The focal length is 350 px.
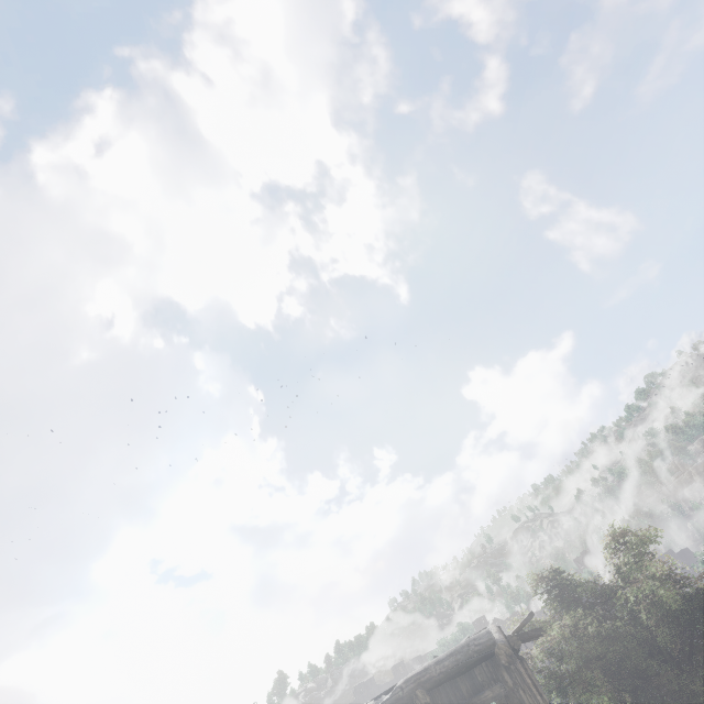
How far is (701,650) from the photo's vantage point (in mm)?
17391

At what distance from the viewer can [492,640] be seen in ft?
28.5

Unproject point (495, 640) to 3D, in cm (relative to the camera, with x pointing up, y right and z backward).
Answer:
(-714, 355, -870)

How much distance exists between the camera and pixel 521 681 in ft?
26.6

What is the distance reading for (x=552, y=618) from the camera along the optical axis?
1947 cm

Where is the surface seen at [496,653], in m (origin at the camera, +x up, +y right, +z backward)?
(-7.27, 3.48, -8.48)

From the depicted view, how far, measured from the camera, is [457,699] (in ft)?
27.2

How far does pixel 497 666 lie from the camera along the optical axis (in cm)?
841

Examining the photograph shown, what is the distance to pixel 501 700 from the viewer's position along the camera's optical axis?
26.3 feet

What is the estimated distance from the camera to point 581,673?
15789 millimetres

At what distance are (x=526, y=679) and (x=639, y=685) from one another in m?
12.3

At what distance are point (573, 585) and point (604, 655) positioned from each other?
19.8ft

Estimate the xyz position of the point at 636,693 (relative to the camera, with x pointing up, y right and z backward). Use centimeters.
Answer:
(-1469, 1223, -1514)

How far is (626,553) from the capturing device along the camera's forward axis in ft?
63.7
